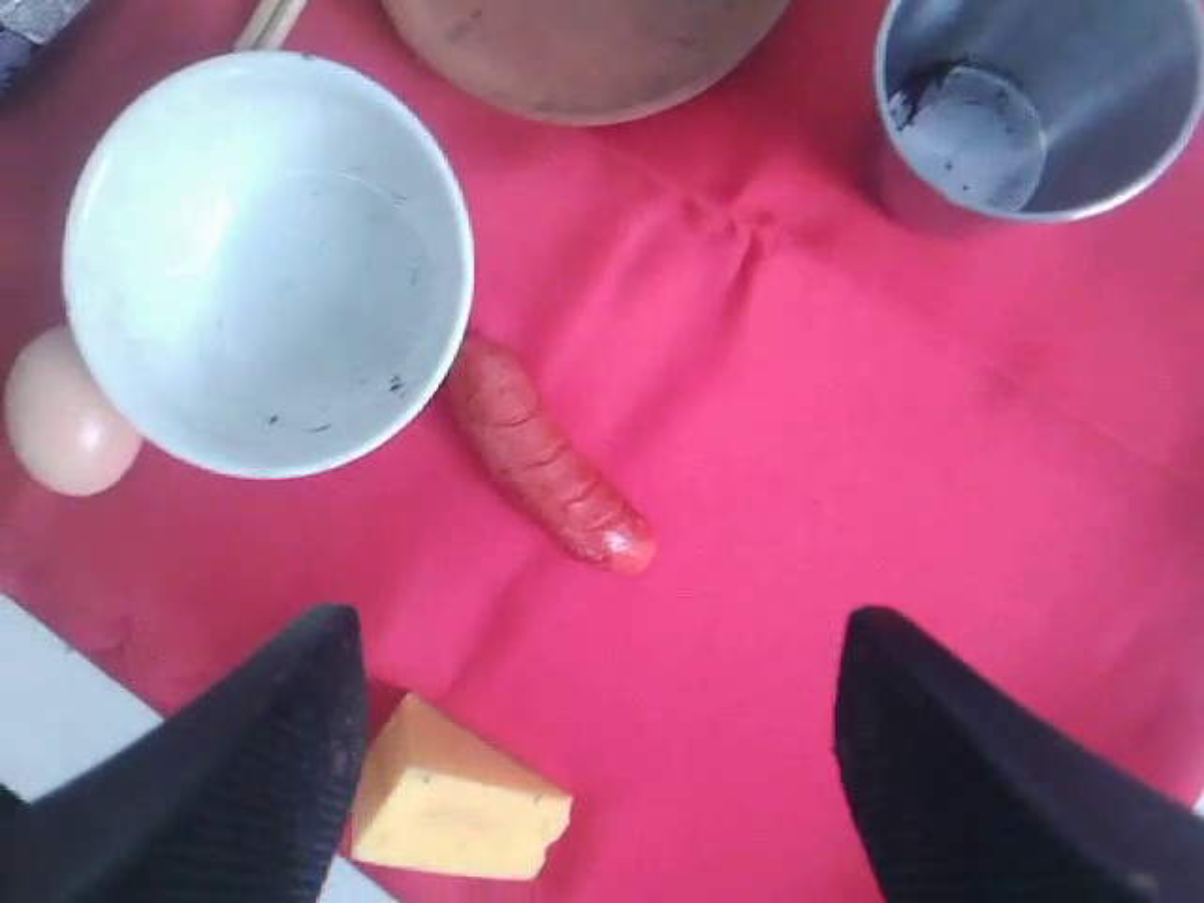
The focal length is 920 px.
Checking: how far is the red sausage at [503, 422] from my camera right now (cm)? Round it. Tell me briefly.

The distance from the camera to the red sausage at [503, 422] is 30 centimetres.

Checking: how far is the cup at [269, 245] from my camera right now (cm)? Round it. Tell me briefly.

The distance from the camera to the cup at [269, 245] is 32 centimetres.

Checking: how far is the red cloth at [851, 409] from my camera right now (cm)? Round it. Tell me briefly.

The distance from the camera to the red cloth at [851, 409] is 31 centimetres.

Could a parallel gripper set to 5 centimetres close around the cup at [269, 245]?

no

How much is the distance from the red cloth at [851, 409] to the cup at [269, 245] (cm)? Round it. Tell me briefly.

The red cloth at [851, 409] and the cup at [269, 245] are 21 centimetres apart.

